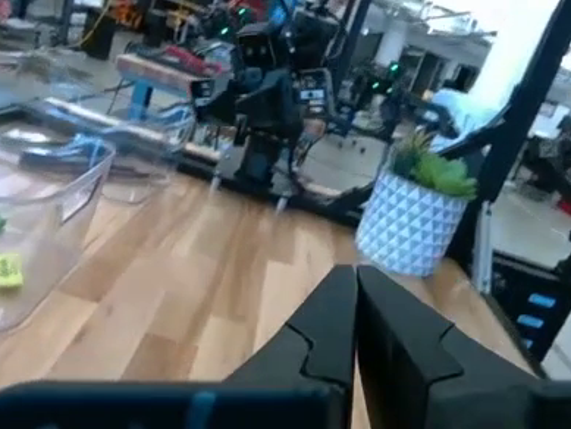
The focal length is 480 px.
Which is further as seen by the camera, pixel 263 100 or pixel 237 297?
pixel 263 100

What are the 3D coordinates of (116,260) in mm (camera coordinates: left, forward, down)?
(162, 474, 45)

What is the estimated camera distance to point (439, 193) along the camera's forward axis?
0.620m

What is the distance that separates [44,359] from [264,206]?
445 mm

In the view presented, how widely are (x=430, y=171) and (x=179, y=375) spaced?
433 mm

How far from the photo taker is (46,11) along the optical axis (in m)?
4.949

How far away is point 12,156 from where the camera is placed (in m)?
0.618

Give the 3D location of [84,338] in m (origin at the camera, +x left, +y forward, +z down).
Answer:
(0.148, 0.364, 0.092)

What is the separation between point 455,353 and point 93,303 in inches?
15.31

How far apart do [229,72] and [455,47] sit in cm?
413.5

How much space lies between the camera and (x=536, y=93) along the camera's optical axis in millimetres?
684

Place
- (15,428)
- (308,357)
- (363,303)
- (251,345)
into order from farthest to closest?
(251,345) → (363,303) → (308,357) → (15,428)

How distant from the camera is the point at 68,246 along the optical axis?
432 mm

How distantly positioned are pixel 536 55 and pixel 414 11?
3967mm

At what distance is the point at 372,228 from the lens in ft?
2.226

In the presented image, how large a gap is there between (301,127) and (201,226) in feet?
0.578

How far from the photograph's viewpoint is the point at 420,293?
0.622m

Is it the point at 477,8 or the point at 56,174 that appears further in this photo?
the point at 477,8

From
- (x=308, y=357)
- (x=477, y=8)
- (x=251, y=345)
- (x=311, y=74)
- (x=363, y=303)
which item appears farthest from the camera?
(x=477, y=8)

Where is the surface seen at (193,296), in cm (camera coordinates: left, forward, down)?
(8.6, 45.8, 7.7)

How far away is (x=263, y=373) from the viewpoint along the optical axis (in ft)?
0.201

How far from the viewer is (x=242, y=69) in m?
0.599

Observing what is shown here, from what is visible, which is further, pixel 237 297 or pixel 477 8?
pixel 477 8
